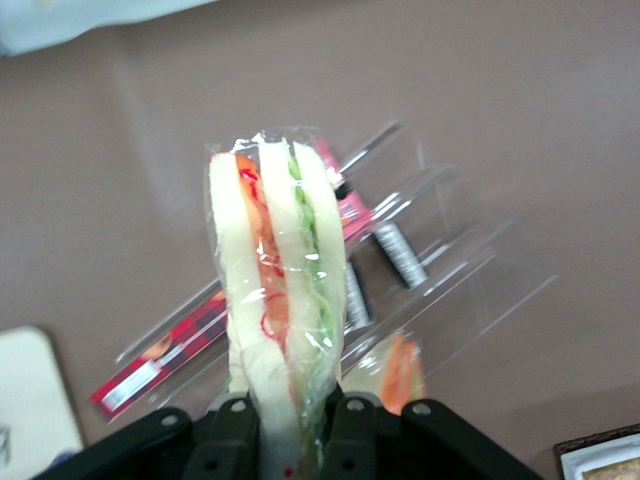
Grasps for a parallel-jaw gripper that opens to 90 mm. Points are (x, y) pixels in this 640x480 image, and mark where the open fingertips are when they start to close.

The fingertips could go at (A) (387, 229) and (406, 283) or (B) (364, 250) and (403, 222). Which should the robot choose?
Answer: B

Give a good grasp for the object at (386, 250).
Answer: [[374, 264], [414, 238]]

